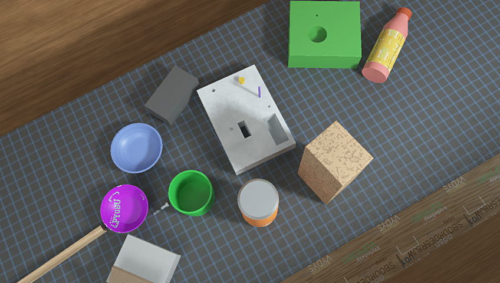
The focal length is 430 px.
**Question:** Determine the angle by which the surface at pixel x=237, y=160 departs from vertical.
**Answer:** 90°

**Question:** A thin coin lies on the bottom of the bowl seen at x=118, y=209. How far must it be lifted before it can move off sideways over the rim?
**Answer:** 24 mm

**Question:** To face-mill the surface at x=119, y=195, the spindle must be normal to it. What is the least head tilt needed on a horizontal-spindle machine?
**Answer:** 41°

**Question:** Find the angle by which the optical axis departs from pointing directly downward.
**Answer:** 17°

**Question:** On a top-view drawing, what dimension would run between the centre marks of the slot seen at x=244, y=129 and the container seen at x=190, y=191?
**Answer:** 155 mm

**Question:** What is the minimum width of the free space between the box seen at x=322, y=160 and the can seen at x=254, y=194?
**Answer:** 65 mm

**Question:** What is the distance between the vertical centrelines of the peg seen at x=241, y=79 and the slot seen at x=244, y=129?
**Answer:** 98 mm

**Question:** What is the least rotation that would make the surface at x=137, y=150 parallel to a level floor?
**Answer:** 0°

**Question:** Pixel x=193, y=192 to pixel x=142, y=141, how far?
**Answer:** 144 mm

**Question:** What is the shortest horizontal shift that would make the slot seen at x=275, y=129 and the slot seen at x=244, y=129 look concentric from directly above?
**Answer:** 59 mm

